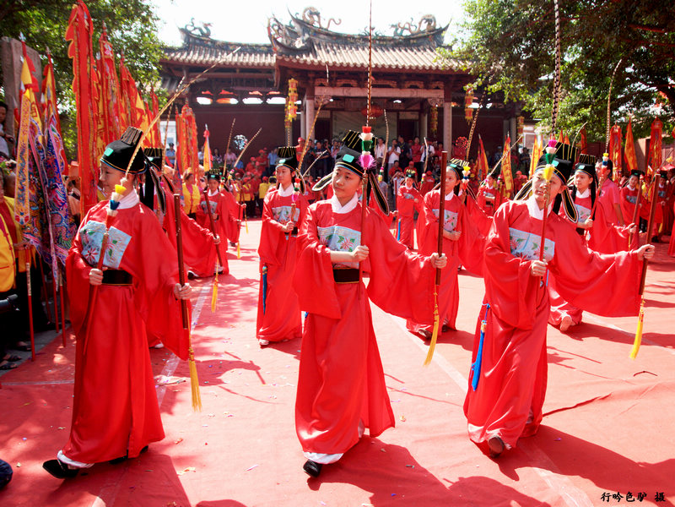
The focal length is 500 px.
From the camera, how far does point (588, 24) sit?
7.82m

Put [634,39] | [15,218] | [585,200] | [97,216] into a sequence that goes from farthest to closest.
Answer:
[634,39], [585,200], [15,218], [97,216]

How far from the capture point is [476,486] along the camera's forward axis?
9.44ft

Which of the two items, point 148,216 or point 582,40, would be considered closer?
point 148,216

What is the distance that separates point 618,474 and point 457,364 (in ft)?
6.40

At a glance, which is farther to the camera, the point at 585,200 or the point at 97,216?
the point at 585,200

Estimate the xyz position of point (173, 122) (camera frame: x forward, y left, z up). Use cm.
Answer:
(2611, 850, 675)

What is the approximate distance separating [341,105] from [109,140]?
632 inches

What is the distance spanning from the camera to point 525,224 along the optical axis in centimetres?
332

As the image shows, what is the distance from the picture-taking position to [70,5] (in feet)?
29.5

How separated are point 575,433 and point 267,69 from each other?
63.5ft

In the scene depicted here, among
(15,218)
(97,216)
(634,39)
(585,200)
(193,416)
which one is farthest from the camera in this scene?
(634,39)

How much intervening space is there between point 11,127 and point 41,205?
123 inches

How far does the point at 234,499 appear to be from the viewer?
2.77 metres

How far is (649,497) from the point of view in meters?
2.77

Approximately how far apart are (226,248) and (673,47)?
29.7 feet

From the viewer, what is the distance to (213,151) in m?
20.8

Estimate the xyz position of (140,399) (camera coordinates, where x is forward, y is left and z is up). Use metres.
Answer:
(2.98, 1.16, -0.86)

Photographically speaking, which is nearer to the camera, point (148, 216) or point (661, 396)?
point (148, 216)

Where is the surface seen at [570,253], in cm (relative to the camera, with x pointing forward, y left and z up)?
(343, -159, 0)

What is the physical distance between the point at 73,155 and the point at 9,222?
1084cm

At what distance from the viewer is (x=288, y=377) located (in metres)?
4.57

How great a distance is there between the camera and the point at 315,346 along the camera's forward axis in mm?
3145
